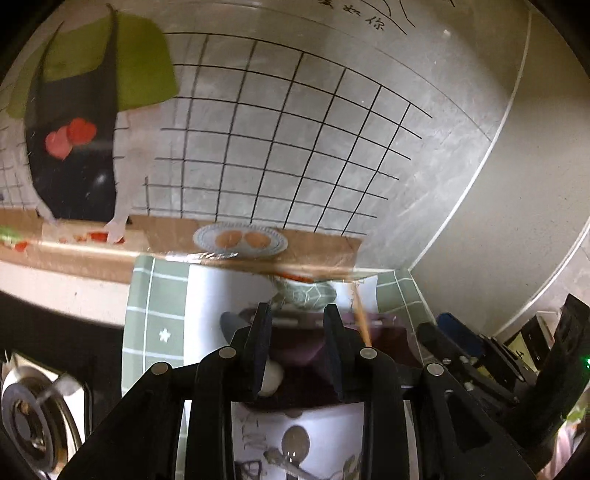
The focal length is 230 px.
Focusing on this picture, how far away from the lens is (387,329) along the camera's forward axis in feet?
0.742

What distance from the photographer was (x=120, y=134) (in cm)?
14.4

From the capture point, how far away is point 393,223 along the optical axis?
0.991 feet

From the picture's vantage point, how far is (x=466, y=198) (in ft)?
0.931

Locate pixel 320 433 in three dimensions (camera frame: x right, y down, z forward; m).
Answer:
(0.030, 0.220, 0.205)

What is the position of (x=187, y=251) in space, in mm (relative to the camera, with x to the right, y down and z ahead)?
(-136, 2, 262)

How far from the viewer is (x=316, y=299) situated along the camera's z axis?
305 millimetres

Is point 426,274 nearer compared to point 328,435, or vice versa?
point 328,435

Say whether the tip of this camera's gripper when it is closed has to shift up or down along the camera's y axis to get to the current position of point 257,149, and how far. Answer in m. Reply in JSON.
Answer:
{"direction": "up", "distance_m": 0.128}

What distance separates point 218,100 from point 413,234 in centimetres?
32.5

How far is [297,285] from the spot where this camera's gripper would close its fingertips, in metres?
0.176

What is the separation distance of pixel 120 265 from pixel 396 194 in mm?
378

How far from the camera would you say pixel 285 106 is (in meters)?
0.171

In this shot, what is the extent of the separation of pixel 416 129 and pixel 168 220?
300 mm

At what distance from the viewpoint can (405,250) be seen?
353 mm

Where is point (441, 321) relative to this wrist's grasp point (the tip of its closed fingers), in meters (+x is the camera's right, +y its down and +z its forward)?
(0.135, 0.032, 0.040)

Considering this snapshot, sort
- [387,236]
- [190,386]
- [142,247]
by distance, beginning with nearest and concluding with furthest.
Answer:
[190,386], [142,247], [387,236]

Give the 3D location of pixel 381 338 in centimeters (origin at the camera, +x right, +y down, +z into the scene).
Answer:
(9.4, 9.7, 22.3)

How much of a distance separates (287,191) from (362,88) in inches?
5.23

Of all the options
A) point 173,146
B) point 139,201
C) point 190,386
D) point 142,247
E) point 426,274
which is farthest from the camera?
point 426,274

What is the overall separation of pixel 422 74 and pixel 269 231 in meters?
0.255

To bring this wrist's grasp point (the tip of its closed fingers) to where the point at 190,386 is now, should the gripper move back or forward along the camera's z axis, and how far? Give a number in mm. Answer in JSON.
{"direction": "back", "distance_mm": 71}

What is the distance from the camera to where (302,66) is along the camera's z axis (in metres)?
0.146

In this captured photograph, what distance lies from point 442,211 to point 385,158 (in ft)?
0.521

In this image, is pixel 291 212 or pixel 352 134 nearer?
pixel 352 134

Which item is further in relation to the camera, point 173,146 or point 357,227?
point 357,227

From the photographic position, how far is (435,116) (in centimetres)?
19.1
